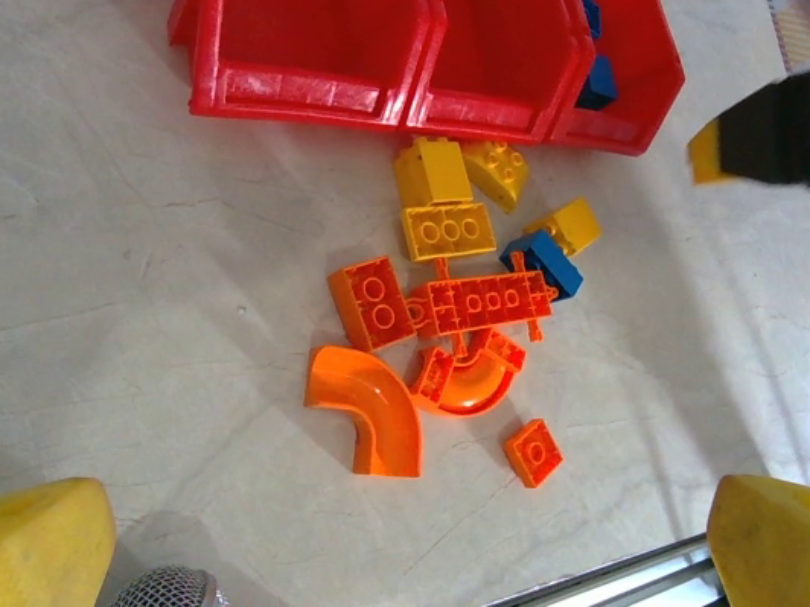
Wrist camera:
Prompt: In the picture, if the curved orange arch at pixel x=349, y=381 slid a little to the left, would the sideways gap between the curved orange arch and the blue brick at pixel x=545, y=257 widen?
Response: yes

Prompt: From the viewpoint of someone looking back toward the camera, is the blue brick at pixel x=545, y=257 left of the curved orange arch?
Response: yes

Prompt: Picture a shutter sliding down over the image from the top. Which gets covered first: the curved orange arch or the blue brick at pixel x=545, y=257?
Response: the blue brick

Prompt: Working up from the photo's lower edge, would the blue brick at pixel x=545, y=257 be met sooner than the curved orange arch?
Response: no

